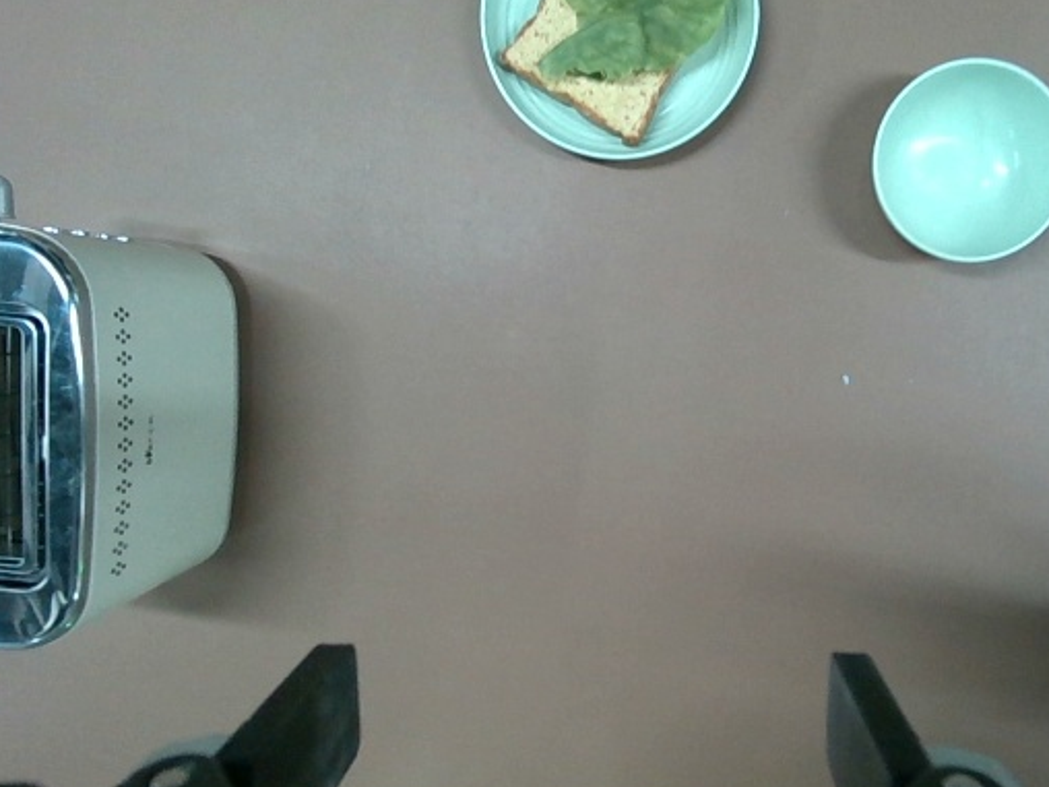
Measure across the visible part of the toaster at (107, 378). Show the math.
Actual size: about 23.5 cm
Endpoints: (107, 234), (107, 610)
Apparent size = 610 - 234 = 376 px
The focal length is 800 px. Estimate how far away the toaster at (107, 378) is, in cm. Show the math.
Distance from the camera = focal length * actual size / apparent size = 800 * 23.5 / 376 = 50.0 cm
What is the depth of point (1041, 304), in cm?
59.3
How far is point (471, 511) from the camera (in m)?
0.626
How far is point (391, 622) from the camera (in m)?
0.638
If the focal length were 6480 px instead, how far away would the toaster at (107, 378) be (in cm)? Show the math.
Distance from the camera = focal length * actual size / apparent size = 6480 * 23.5 / 376 = 405.0 cm
